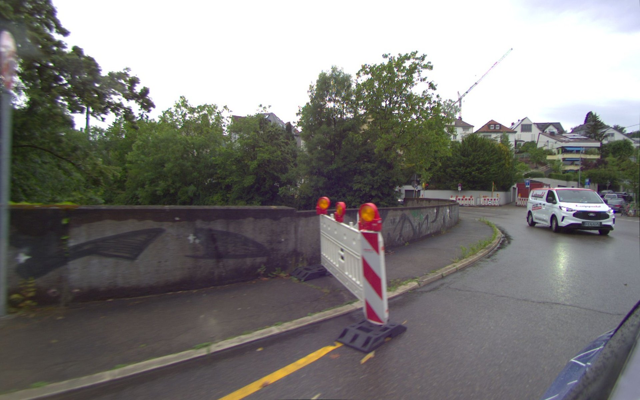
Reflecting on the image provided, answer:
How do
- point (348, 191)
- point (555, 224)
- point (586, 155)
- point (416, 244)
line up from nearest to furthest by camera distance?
1. point (416, 244)
2. point (555, 224)
3. point (348, 191)
4. point (586, 155)

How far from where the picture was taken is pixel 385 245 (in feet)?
26.7

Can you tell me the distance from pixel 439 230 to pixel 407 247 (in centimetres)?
356

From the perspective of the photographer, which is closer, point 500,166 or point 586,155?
point 500,166

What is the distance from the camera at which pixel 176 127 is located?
48.5m

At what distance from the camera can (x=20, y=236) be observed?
4.04 m

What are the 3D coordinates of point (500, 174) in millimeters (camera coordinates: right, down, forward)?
(24567, -2766, 43879)

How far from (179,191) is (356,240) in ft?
128

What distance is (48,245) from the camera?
413 cm

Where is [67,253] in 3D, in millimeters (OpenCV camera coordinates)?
(-3146, 694, 4192)

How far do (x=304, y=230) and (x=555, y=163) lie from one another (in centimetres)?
9083

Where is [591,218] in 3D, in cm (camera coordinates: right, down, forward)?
(1114, 88, 1334)

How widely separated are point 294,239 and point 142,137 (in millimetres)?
42336

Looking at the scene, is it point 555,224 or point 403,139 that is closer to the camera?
point 555,224

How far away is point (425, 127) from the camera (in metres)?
25.1

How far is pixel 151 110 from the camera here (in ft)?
30.0

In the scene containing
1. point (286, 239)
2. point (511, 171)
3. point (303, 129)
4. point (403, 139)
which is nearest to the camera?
point (286, 239)

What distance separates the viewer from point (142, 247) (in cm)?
454

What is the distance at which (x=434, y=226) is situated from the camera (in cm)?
1108

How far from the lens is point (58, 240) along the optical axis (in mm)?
4205

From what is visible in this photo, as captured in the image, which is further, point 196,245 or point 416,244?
point 416,244

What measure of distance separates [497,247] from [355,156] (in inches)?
852

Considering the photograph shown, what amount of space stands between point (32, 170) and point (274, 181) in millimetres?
27890
